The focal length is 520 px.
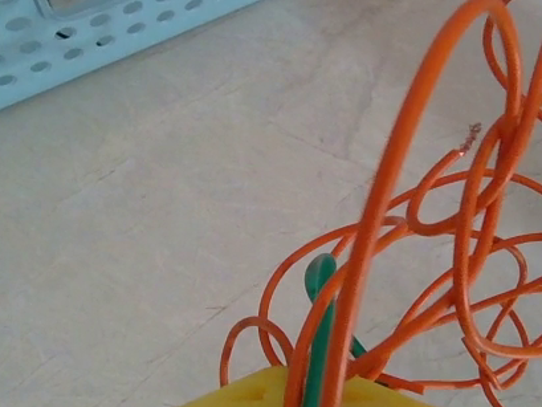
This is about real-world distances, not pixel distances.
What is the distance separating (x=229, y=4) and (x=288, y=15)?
0.111ft

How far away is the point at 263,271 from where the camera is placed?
0.23m

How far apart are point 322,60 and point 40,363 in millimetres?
192

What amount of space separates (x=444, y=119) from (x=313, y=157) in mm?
75

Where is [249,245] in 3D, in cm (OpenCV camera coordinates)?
(-0.9, 1.9, 23.7)

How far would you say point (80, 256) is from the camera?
0.746 ft

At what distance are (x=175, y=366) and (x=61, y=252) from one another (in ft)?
0.23

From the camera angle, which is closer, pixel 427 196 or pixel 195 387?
pixel 195 387

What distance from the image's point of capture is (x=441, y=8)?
29.0cm

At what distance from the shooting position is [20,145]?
238mm

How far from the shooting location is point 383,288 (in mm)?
238

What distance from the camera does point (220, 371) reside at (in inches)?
8.47

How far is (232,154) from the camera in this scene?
0.25 m

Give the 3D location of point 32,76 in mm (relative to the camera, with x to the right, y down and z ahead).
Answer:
(-102, -54, 226)

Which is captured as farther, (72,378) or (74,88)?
(74,88)

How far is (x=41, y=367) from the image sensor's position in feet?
0.70

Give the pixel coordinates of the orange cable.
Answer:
(500, 239)

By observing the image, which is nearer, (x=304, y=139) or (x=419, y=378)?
(x=419, y=378)
